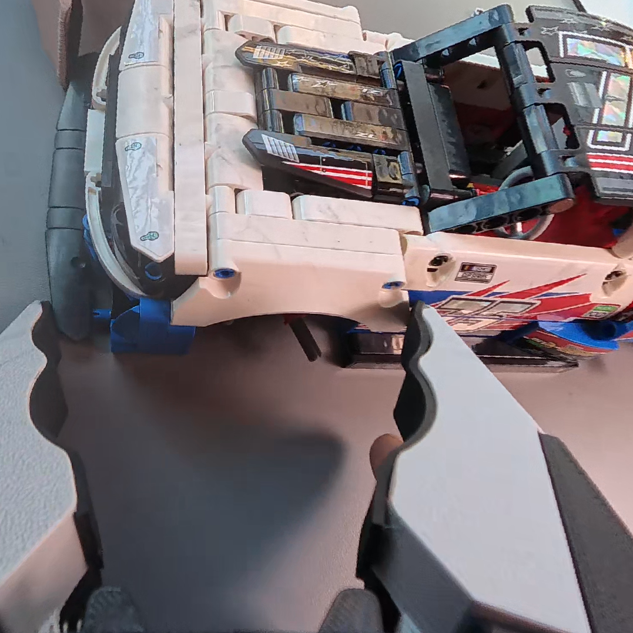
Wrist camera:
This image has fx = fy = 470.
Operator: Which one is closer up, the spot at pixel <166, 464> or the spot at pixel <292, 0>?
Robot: The spot at pixel <166, 464>.
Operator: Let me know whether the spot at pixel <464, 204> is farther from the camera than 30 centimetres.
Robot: No.
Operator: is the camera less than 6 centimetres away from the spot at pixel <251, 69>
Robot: No.
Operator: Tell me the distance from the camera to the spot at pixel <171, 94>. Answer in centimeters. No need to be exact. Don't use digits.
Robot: Thirteen centimetres.
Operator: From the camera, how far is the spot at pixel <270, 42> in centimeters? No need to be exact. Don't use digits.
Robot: Fourteen centimetres.
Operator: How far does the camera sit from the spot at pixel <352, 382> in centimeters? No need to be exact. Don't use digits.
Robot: Seventeen centimetres.
